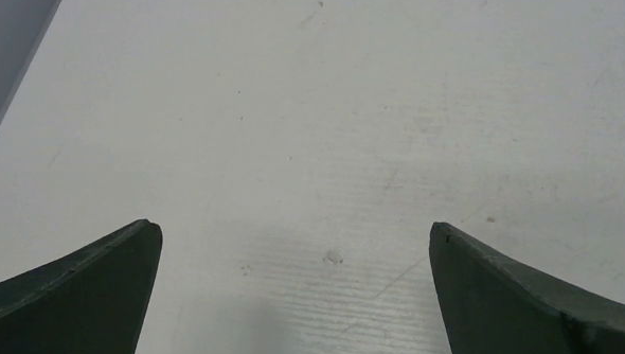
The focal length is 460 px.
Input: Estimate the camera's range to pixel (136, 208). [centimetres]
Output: 24.2 centimetres
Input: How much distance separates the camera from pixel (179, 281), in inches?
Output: 8.7 inches
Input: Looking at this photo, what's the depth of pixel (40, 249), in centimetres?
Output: 24.4 centimetres
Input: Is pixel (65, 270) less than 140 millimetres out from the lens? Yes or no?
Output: Yes
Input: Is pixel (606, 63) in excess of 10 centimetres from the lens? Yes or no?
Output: Yes
